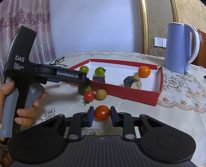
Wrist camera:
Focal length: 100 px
the tan longan at 101,94 to the table at 180,103 straight line:
0.198 meters
the smaller red cherry tomato at 89,96 distance to camera:
0.211 meters
estimated 3D distance, the smaller red cherry tomato at 89,96 to the surface at 172,21:
1.033 meters
closer to camera (the tan longan at 101,94 vs the surface at 41,88):
the surface at 41,88
the table at 180,103 or the surface at 172,21 in front:
the table at 180,103
camera-nearest of the surface at 82,89 and the surface at 48,31:
the surface at 82,89
distance camera to the surface at 86,92:
0.227 meters
the surface at 45,13 or the surface at 68,117 farther away:
the surface at 45,13
